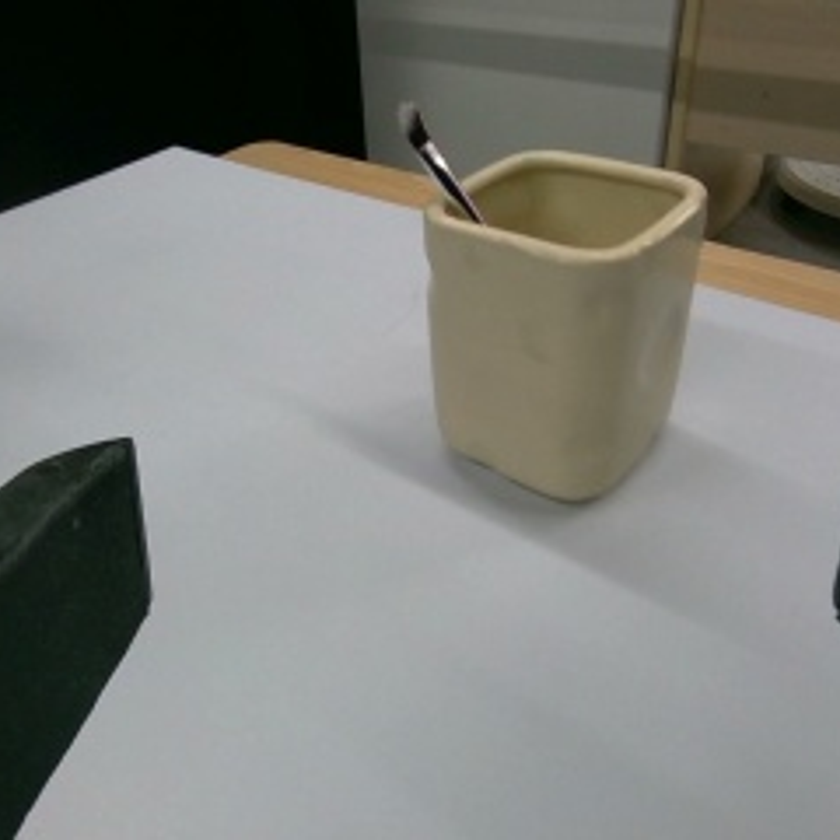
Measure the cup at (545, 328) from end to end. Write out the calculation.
True span ≈ 12.7 cm
Opposite edges: (520, 481), (574, 157)
Span in the image = √((574 - 520)² + (481 - 157)²) = 328 px
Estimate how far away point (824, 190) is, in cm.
173.3
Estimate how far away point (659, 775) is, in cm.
21.0
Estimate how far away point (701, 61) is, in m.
1.369
